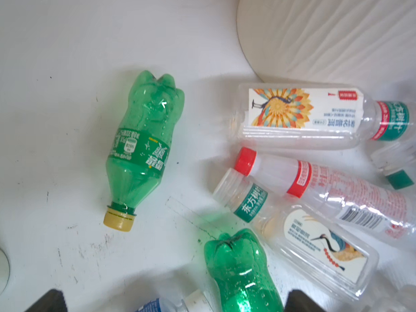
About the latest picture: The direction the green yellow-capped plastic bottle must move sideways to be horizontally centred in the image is right.
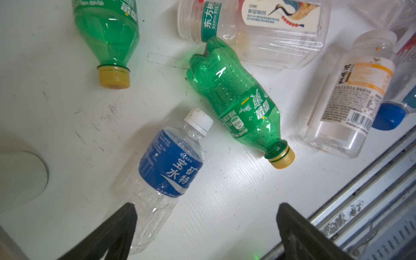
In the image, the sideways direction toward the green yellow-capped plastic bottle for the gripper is left.
